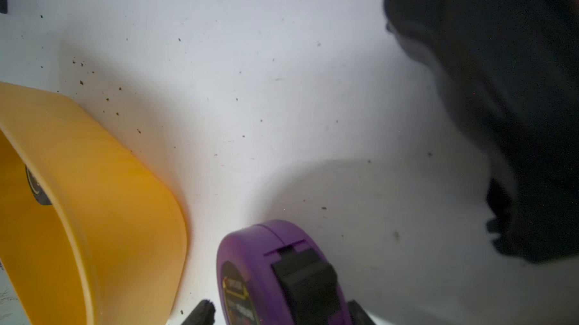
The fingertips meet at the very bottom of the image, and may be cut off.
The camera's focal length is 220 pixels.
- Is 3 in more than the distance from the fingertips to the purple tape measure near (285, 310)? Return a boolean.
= True
